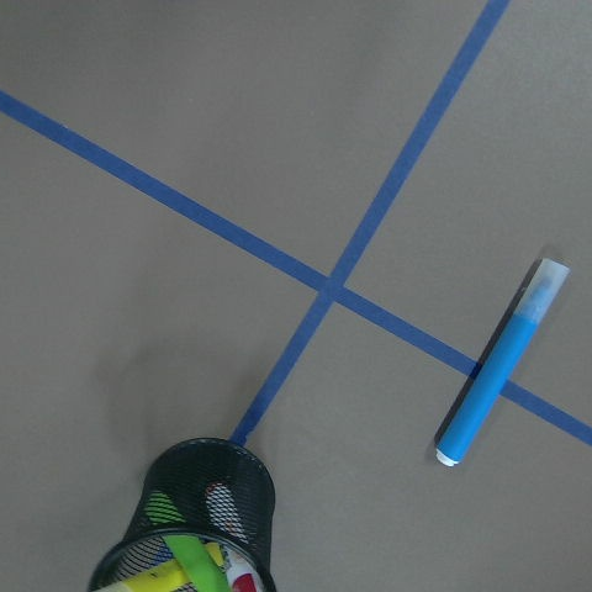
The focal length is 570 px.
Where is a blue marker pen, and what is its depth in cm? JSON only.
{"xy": [549, 278], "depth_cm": 31.9}
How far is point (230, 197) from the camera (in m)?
0.320
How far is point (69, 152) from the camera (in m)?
0.315
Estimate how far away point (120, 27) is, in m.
0.302
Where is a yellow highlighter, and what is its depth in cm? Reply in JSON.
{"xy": [165, 574], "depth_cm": 28.3}
